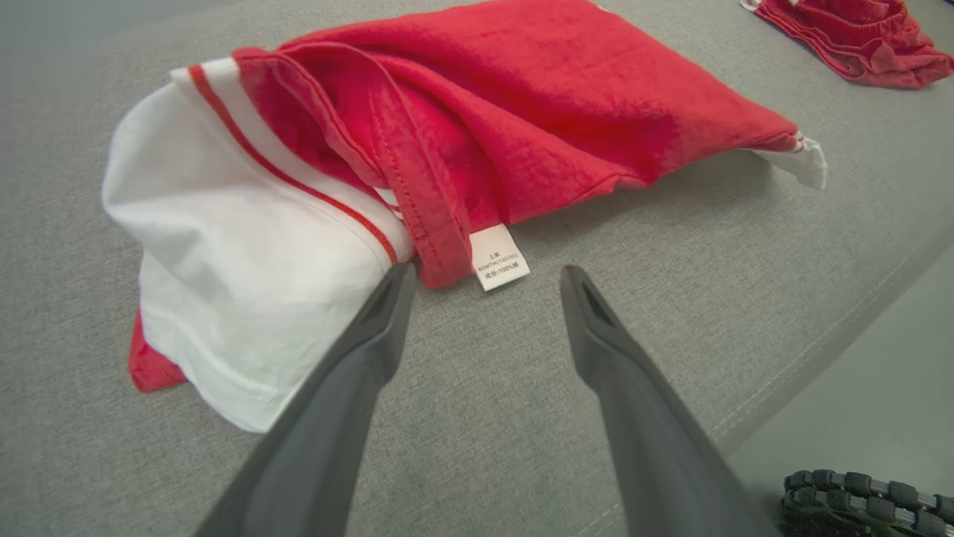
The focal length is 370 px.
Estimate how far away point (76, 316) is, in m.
0.160
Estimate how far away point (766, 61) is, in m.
0.312
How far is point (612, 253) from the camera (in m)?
0.203
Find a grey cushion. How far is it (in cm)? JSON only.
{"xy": [747, 265], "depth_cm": 21.6}
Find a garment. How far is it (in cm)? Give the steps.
Location: (425, 109)
Edge pixels: (140, 285), (673, 52)
Size in pixels = √((673 − 140)² + (285 − 52)²) = 582 px
Actual size ≈ 25.4 cm
Distance = focal length × actual size ÷ size in pixels = 370 × 25.4 ÷ 582 = 16.1 cm
